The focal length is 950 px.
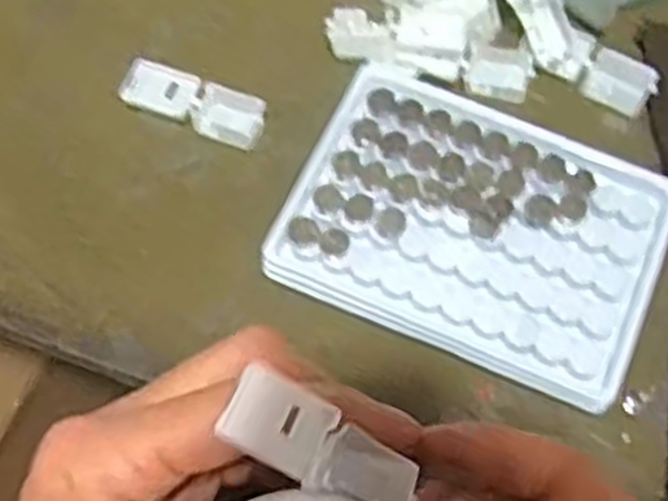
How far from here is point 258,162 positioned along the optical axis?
37.0cm

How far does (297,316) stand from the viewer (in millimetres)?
344

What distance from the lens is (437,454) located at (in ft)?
0.81

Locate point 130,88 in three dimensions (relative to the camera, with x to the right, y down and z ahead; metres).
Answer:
(-0.080, -0.064, 0.375)

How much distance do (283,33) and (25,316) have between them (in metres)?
0.16

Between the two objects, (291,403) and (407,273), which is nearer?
(291,403)

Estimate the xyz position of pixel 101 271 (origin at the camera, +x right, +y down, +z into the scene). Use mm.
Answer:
(-86, 8, 350)

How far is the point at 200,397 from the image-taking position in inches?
9.32

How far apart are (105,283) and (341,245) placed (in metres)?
0.09

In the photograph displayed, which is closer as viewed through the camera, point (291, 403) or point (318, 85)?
point (291, 403)

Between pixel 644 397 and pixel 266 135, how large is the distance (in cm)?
17.3

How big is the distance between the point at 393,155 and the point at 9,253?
147 millimetres

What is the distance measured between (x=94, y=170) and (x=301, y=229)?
3.46 inches

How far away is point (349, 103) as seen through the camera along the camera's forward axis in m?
0.36

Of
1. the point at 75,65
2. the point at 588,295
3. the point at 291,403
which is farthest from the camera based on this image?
the point at 75,65

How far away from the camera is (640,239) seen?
348 millimetres

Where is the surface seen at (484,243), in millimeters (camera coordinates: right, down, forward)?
(55, -3, 343)

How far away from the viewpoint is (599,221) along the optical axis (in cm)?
35.1

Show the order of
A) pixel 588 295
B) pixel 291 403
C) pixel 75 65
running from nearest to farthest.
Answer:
1. pixel 291 403
2. pixel 588 295
3. pixel 75 65

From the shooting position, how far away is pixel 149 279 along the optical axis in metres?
0.35

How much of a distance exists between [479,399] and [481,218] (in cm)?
6.5

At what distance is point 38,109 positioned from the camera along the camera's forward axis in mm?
378

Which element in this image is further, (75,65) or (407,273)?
(75,65)
